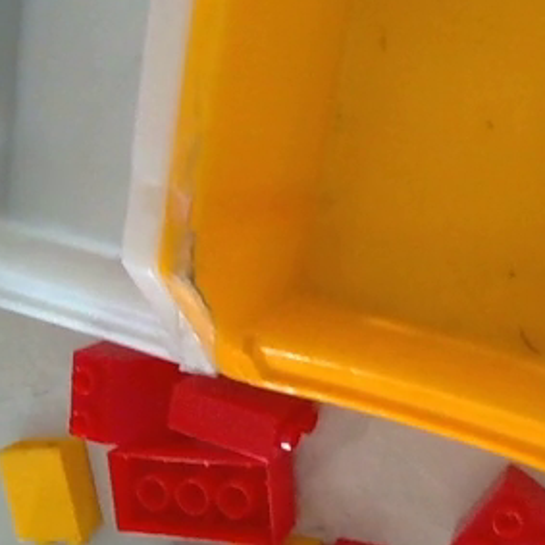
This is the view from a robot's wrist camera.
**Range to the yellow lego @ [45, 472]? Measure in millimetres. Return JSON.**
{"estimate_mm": 291}

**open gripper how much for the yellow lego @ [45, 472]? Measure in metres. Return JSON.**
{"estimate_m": 0.03}

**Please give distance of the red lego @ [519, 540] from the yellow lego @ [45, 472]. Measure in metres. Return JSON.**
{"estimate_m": 0.18}

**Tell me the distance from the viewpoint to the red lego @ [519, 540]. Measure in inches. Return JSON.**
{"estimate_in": 9}

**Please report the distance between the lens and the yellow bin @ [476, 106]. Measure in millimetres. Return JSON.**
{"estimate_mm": 224}

